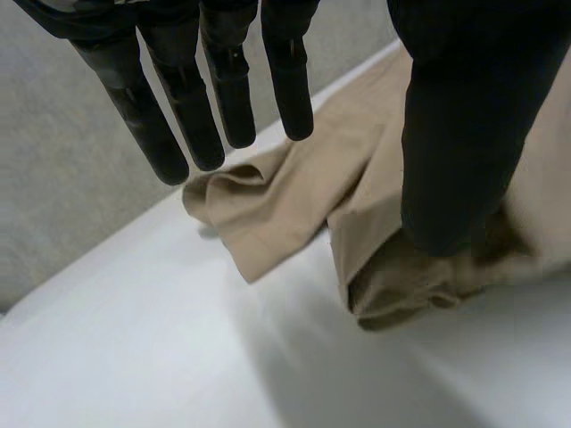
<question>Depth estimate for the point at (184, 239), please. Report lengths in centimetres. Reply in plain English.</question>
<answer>I'd say 57.0 centimeters.</answer>
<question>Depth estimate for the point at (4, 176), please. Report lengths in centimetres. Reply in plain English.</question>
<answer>I'd say 60.8 centimeters.</answer>
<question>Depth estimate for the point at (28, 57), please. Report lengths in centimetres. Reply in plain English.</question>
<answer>I'd say 57.6 centimeters.</answer>
